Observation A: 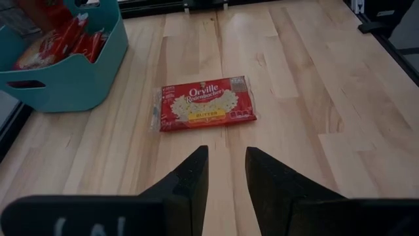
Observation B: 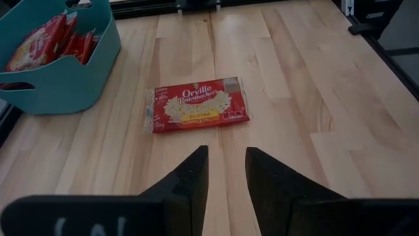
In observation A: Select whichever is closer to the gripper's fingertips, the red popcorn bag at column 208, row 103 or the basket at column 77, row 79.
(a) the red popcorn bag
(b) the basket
a
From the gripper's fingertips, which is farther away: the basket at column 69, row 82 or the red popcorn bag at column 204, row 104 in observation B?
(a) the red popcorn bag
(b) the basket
b
